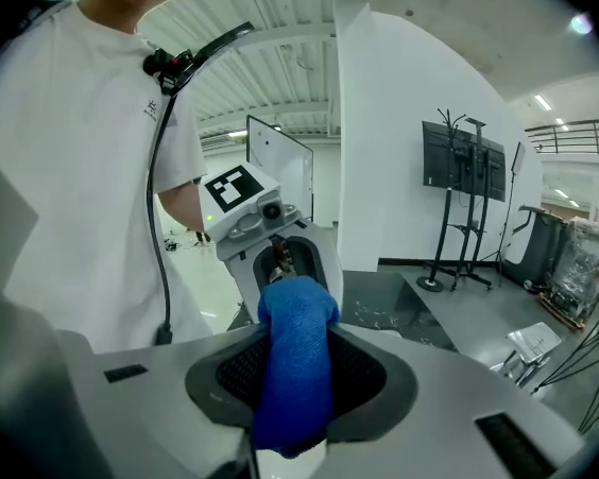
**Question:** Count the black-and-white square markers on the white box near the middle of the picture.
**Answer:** Just one

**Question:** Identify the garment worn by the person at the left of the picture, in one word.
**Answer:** T-shirt

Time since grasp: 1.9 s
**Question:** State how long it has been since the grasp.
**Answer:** It has been 1.9 seconds since the grasp.

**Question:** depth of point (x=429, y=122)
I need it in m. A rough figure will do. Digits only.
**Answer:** 1.2

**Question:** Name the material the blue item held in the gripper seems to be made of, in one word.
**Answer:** Fabric

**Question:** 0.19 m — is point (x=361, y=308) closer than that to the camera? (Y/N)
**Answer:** N

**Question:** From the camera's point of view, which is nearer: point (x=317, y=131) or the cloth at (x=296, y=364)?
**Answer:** cloth at (x=296, y=364)

